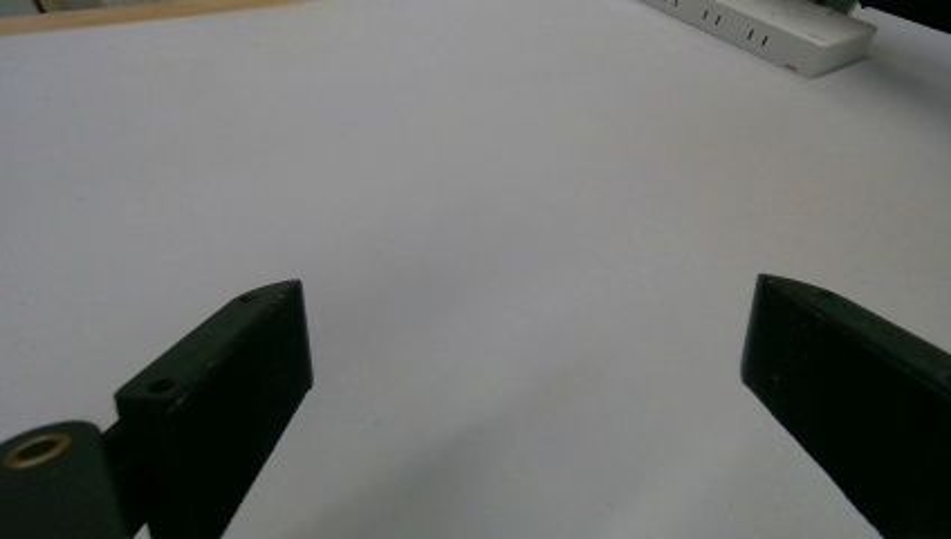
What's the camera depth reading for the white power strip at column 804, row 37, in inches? 13.9
